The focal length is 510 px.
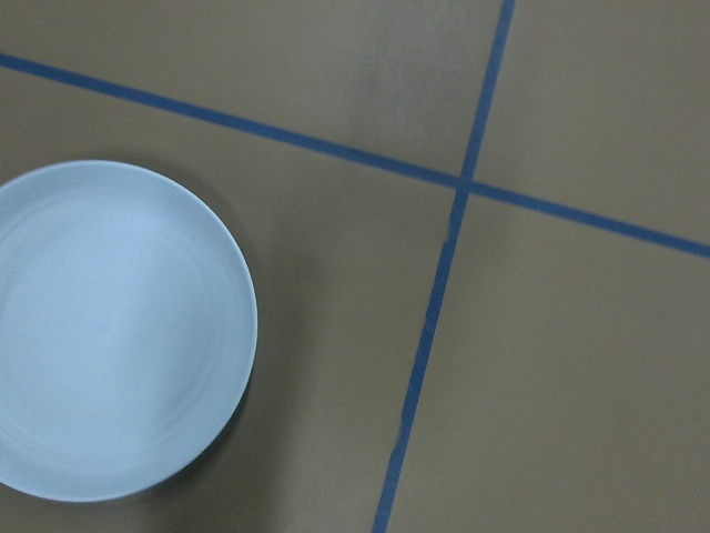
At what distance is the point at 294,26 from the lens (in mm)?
403

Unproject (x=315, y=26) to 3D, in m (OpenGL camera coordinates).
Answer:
(-0.032, 0.188, -0.404)

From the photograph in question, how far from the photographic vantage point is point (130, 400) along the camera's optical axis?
36.8 centimetres

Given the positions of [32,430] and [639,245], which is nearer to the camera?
[32,430]

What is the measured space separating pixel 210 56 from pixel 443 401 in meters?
0.318

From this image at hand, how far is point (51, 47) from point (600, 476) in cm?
52.8

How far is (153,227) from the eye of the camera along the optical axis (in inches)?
14.80

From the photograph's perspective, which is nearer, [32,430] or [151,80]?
[32,430]

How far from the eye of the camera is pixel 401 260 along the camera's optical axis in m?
0.389

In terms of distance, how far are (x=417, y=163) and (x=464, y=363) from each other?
0.156 m

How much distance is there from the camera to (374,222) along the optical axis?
39.1 centimetres

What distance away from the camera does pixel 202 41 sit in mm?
399

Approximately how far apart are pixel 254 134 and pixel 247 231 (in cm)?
7.5

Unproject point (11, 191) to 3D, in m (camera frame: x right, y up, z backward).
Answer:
(-0.241, 0.051, -0.358)

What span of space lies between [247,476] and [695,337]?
353mm

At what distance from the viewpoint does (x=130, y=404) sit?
0.367m

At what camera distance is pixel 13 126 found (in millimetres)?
387

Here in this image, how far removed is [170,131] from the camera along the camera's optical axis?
392 mm

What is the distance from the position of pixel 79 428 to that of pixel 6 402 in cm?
5.4

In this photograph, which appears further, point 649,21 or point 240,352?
point 649,21

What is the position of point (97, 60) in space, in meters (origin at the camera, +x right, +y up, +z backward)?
(-0.200, 0.157, -0.394)
